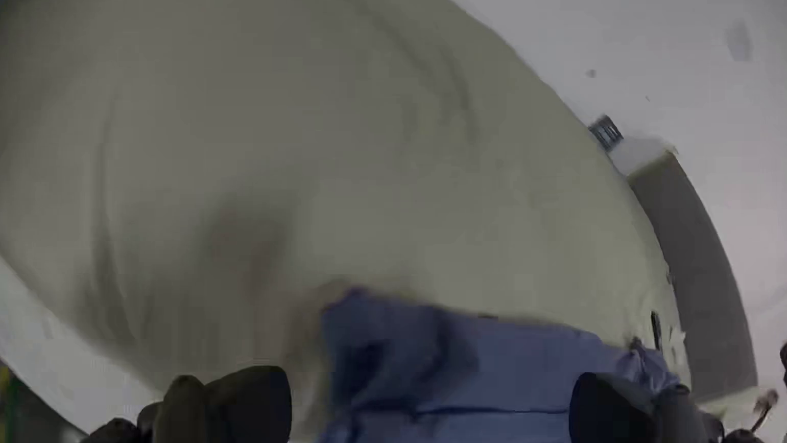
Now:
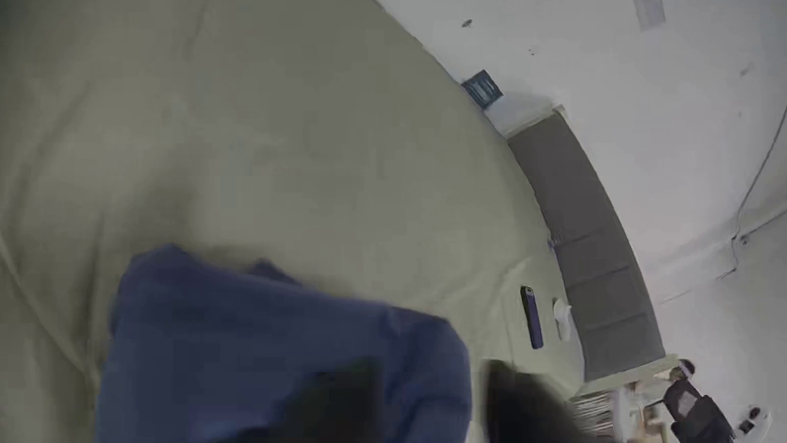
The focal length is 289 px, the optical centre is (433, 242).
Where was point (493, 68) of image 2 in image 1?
[615, 114]
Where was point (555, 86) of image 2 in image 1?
[668, 129]
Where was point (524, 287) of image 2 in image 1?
[653, 313]
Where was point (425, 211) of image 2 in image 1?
[597, 243]
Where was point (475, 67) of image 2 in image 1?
[598, 112]
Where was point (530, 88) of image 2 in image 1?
[644, 131]
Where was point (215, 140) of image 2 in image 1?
[505, 184]
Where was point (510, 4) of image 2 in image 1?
[627, 55]
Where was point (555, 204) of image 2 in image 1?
[672, 242]
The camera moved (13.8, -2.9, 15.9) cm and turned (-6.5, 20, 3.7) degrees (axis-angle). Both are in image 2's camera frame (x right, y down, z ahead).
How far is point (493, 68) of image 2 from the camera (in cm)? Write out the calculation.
In image 1: (615, 114)
Lens distortion: too large to triangulate
Depth by eye ~ 109.2 cm
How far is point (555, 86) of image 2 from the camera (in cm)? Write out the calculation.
In image 1: (668, 129)
Lens distortion: too large to triangulate
Depth by eye ~ 119.0 cm
